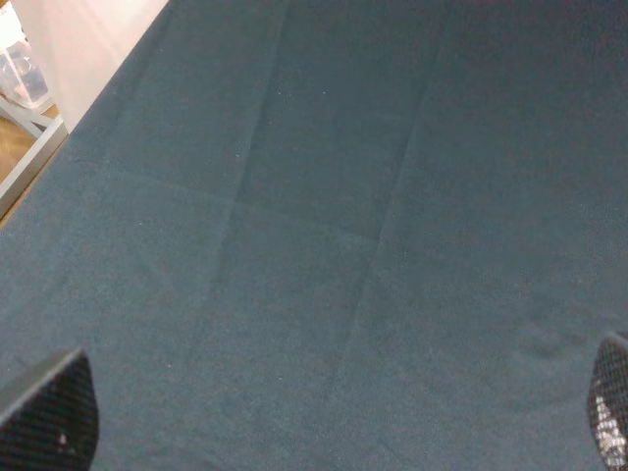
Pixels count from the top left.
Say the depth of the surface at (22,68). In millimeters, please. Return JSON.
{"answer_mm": 1039}
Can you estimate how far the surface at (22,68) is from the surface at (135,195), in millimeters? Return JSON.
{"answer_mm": 790}
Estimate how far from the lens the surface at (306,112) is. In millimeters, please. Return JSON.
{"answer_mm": 456}
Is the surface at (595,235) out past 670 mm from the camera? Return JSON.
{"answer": false}
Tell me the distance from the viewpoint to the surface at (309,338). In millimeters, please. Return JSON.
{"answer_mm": 365}
